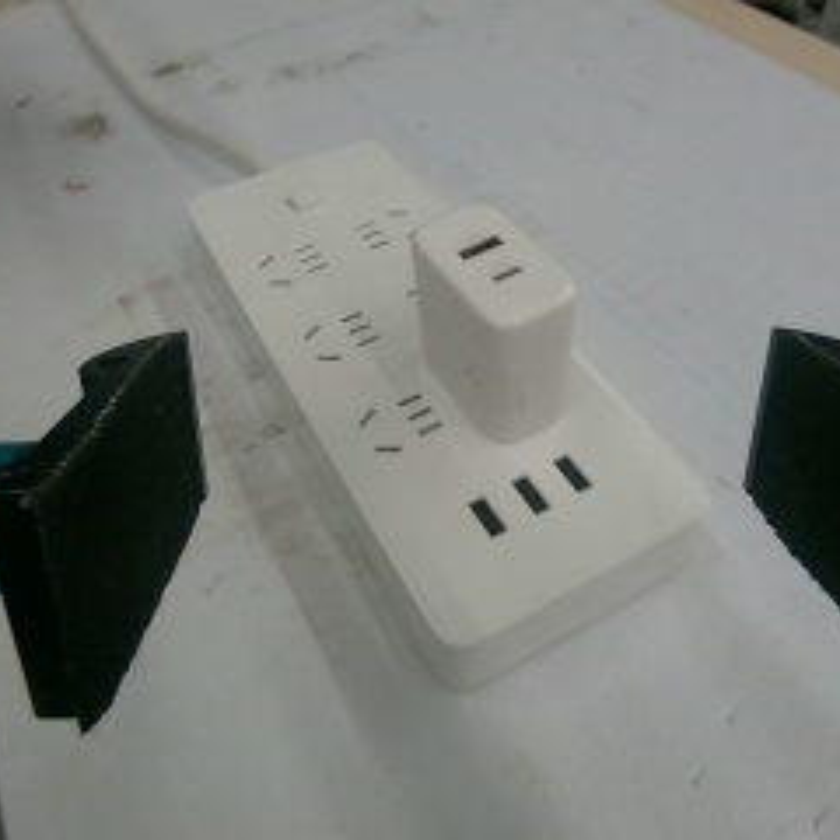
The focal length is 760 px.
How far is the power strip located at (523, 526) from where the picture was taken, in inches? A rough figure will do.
8 inches

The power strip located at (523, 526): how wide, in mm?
80 millimetres

